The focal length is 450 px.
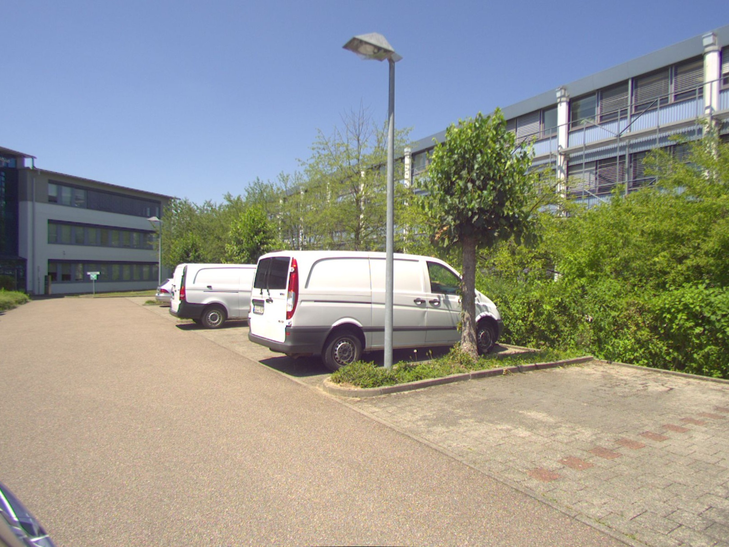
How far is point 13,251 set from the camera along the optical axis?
36.0m

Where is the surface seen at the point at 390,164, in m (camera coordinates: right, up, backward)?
(0.35, 1.43, -6.14)

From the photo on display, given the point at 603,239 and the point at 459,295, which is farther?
the point at 603,239

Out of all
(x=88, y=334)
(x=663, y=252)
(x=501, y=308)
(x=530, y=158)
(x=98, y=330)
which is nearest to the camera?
(x=530, y=158)

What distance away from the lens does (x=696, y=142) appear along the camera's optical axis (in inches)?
320

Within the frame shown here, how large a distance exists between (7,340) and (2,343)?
82 cm

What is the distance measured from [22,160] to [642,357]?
4364 centimetres

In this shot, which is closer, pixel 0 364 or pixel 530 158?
pixel 530 158

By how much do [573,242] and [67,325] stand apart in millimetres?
15436

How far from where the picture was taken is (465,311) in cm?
848

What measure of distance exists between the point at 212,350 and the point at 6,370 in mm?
3355

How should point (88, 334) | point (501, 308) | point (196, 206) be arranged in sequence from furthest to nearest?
1. point (196, 206)
2. point (88, 334)
3. point (501, 308)

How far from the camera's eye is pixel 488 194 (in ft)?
19.9

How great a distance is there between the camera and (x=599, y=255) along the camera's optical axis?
990cm

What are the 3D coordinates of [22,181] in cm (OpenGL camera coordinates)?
(-2713, 713, -3599)

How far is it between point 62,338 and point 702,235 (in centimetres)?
1406

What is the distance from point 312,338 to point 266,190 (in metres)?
32.2

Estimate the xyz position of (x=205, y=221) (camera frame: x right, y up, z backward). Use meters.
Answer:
(-14.49, 4.64, -41.51)

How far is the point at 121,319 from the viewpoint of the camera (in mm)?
17105

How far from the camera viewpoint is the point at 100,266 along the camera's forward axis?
42.1 metres

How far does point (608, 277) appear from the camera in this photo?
8.66 m

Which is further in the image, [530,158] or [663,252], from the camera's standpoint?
[663,252]

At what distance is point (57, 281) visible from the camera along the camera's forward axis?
126ft
